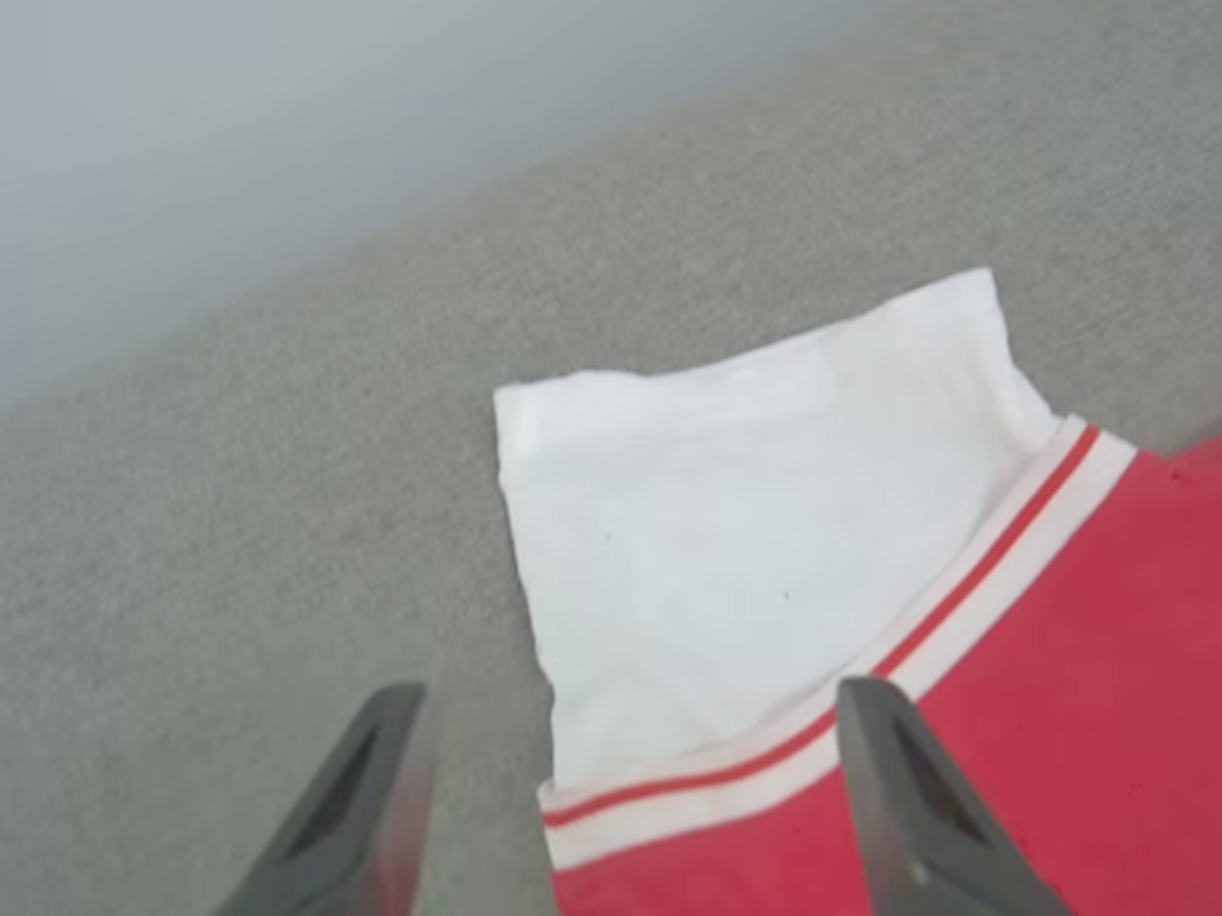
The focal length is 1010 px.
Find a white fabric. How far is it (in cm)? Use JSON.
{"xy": [744, 495], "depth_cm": 27.2}
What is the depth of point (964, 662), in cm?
25.1
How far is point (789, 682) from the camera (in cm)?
25.1
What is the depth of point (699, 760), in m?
0.246
